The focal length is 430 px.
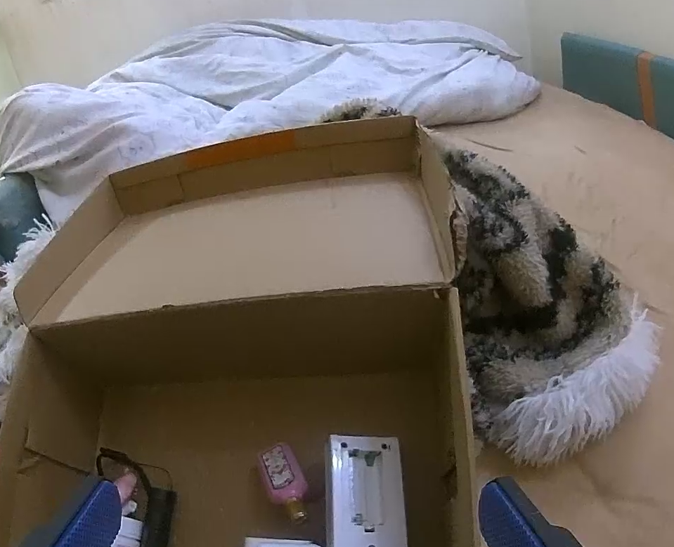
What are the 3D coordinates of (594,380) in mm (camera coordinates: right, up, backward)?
(180, -65, -254)

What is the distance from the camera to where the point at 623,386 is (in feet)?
0.821

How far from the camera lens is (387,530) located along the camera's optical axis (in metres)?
0.211

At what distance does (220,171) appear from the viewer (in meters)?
0.374

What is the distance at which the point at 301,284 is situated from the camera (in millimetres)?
230

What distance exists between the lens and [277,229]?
0.961 ft

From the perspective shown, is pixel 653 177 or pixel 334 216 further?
pixel 653 177

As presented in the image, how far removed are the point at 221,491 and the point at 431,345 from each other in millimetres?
174

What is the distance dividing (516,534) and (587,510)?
22.2cm

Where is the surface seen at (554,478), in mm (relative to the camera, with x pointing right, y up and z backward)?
(159, -137, -255)

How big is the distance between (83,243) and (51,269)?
50mm

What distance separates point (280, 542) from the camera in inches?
8.30

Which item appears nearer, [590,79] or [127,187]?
[127,187]

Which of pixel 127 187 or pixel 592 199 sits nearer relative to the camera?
pixel 127 187

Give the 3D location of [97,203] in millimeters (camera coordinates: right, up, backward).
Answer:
(-219, 74, -357)

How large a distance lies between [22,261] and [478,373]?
40.6 centimetres

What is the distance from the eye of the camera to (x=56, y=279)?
0.292 metres

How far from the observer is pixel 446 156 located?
34.6 centimetres

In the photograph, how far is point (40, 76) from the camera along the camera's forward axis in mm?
1392

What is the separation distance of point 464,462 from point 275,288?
130mm

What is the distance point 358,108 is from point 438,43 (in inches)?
47.66

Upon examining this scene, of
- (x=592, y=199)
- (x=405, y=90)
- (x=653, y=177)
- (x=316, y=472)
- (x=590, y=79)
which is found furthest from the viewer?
(x=590, y=79)

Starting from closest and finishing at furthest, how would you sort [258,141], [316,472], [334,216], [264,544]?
[264,544]
[316,472]
[334,216]
[258,141]
